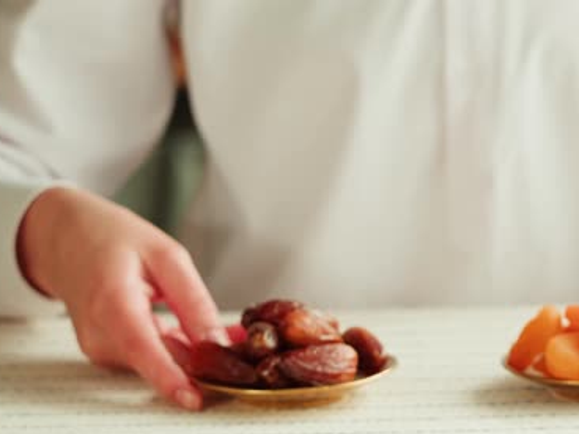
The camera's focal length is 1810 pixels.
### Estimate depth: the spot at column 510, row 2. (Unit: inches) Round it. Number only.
52

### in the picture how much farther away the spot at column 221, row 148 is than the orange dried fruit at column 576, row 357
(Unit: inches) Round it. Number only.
17

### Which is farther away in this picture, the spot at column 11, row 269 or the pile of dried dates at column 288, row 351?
spot at column 11, row 269

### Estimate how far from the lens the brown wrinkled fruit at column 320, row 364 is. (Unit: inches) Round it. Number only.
38

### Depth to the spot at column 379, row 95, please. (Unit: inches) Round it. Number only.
53

